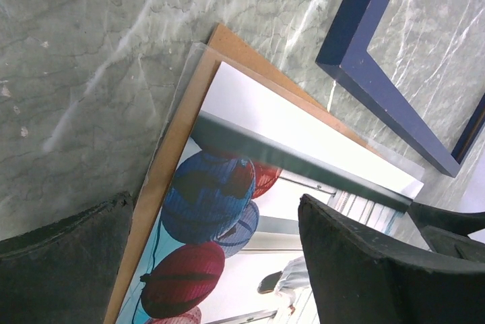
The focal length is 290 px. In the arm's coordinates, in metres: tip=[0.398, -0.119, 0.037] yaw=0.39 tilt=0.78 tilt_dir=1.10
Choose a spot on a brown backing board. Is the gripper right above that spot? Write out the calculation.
Brown backing board: at (159, 175)
Going straight down, the gripper lands at: (190, 180)
Gap right in the picture ≈ -0.017 m
Gap up in the picture ≈ 0.008 m
Picture right, in the arm's axes = (cos(yaw), sin(yaw)) = (cos(0.39), sin(0.39)) = (0.925, 0.380)
Picture up, in the arm's axes = (-sin(yaw), cos(yaw)) = (-0.380, 0.925)
Move = gap right * picture right + gap up * picture up = -0.017 * (0.925, 0.380) + 0.008 * (-0.380, 0.925) = (-0.019, 0.001) m
New position = tip + move = (0.398, -0.119) + (-0.019, 0.001) = (0.379, -0.118) m
Distance to move = sqrt((-0.019)^2 + 0.001^2) = 0.019 m
Lined up (within 0.02 m)? 0.019 < 0.02, so yes
